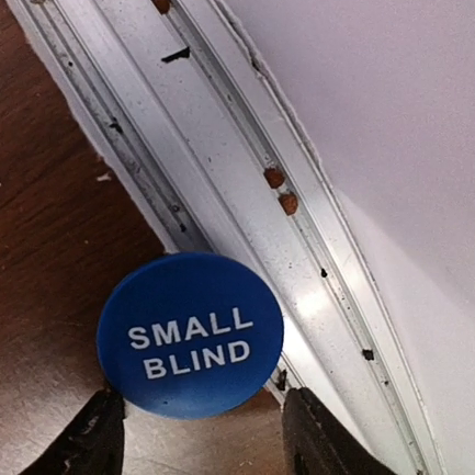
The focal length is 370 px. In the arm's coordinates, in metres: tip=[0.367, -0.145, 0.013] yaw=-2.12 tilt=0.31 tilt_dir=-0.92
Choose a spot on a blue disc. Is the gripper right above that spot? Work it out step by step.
Blue disc: pixel (191, 324)
Where the gripper would land: (204, 408)
Error right in the picture: about -0.003 m
Error up in the picture: about 0.028 m
Picture right, in the arm's axes = (cos(yaw), sin(yaw)) = (cos(-2.12), sin(-2.12)) = (-0.522, -0.853)
Picture up, in the arm's axes = (-sin(yaw), cos(yaw)) = (0.853, -0.522)
Move = error right * picture right + error up * picture up = -0.003 * (-0.522, -0.853) + 0.028 * (0.853, -0.522) = (0.025, -0.012) m
New position = tip + move = (0.367, -0.145) + (0.025, -0.012) = (0.392, -0.157) m
Distance to move = sqrt(0.025^2 + (-0.012)^2) = 0.028 m
Lined up (within 0.02 m)? 0.028 >= 0.02, so no
